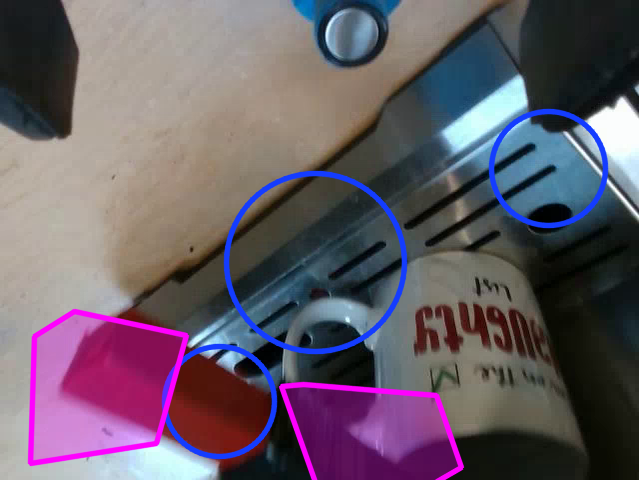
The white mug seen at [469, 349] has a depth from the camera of 0.242 m.
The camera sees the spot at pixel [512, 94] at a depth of 0.234 m.
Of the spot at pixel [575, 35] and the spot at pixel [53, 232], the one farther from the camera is the spot at pixel [53, 232].
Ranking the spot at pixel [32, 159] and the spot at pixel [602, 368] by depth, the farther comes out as the spot at pixel [32, 159].
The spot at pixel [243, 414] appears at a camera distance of 0.143 m.
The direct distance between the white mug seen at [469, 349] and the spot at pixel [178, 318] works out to 0.170 m.
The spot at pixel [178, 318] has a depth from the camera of 0.342 m.
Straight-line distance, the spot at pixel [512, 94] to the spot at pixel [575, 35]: 0.144 m.
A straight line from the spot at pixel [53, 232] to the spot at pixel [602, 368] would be 0.305 m long.
